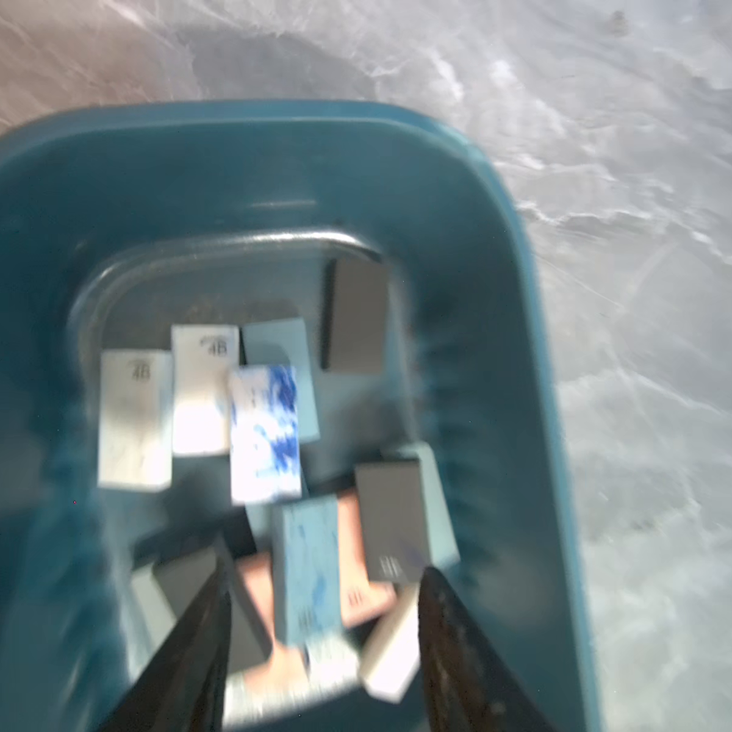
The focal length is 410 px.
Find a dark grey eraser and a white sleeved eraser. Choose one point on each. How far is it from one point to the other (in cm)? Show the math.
Dark grey eraser: at (359, 308), depth ≈ 16.6 cm
White sleeved eraser: at (387, 669), depth ≈ 16.0 cm
Gap in the image plane ≈ 13.3 cm
Depth gap = 16.6 - 16.0 = 0.6 cm
Distance = √(gap in the image plane² + depth gap²) = √(13.3² + 0.6²) = 13.3 cm
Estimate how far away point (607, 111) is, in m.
0.219
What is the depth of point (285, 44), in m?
0.176
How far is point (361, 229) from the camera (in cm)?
16.8
